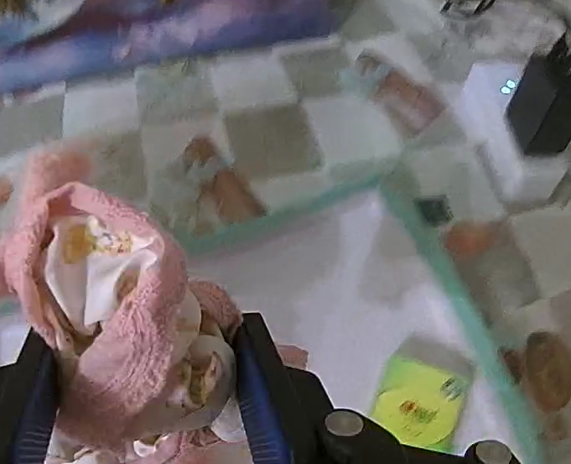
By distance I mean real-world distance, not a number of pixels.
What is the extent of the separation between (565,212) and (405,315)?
167mm

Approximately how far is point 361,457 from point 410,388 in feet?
0.648

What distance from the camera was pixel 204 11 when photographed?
39.6 cm

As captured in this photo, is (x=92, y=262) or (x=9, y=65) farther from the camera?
(x=9, y=65)

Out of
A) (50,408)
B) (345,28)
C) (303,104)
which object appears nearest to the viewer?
(50,408)

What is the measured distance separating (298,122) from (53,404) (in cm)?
31.5

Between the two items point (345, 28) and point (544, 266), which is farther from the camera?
point (345, 28)

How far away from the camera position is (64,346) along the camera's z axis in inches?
3.97

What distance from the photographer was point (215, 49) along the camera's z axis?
1.386 ft

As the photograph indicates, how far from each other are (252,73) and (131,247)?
0.339m

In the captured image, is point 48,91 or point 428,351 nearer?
point 428,351

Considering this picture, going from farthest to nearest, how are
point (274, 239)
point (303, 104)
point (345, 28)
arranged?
point (345, 28)
point (303, 104)
point (274, 239)

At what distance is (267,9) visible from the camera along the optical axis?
0.411m

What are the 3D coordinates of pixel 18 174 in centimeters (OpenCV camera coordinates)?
(-19.7, -4.2, 34.6)

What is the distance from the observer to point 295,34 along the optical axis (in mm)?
433

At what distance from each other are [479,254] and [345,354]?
119mm

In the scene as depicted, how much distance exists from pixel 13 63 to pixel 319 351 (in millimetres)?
337

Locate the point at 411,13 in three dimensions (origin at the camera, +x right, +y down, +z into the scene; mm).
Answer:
(133, -206, 465)

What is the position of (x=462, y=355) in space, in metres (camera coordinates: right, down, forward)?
(0.108, 0.072, 0.290)

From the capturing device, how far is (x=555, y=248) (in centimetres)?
34.1

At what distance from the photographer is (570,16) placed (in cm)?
50.3

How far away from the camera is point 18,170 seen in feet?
1.141

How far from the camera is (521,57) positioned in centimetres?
44.9
